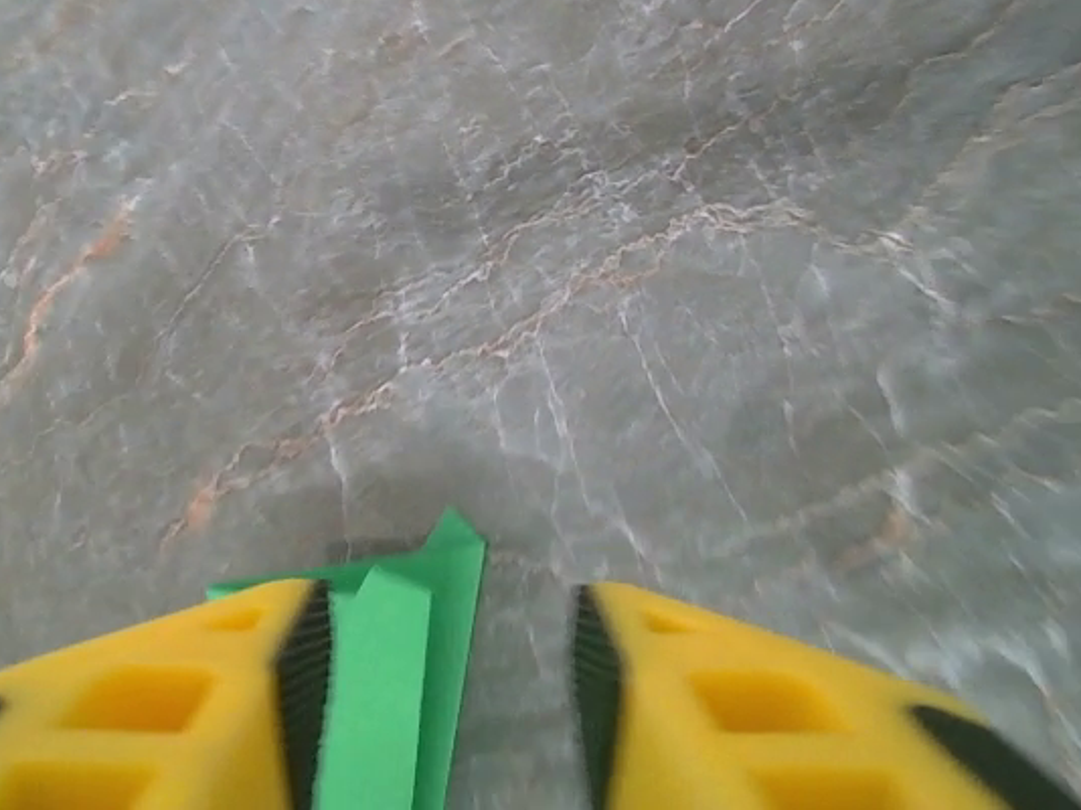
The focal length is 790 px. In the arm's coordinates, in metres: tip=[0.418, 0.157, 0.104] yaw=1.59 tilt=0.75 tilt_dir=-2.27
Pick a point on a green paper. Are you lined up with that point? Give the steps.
Green paper: pixel (446, 568)
Going straight down, the gripper lands at: (693, 491)
Offset right in the image: about -0.062 m
Offset up in the image: about -0.026 m
Image right, in the arm's axes = (cos(yaw), sin(yaw)) = (cos(1.59), sin(1.59)) = (-0.019, 1.000)
Image up, in the arm's axes = (-sin(yaw), cos(yaw)) = (-1.000, -0.019)
Move = offset right * image right + offset up * image up = -0.062 * (-0.019, 1.000) + (-0.026) * (-1.000, -0.019) = (0.027, -0.062) m
Target = tip + move = (0.418, 0.157) + (0.027, -0.062) = (0.445, 0.095) m
Distance to move = sqrt(0.027^2 + (-0.062)^2) = 0.068 m
Lined up (within 0.02 m)? 0.068 >= 0.02, so no
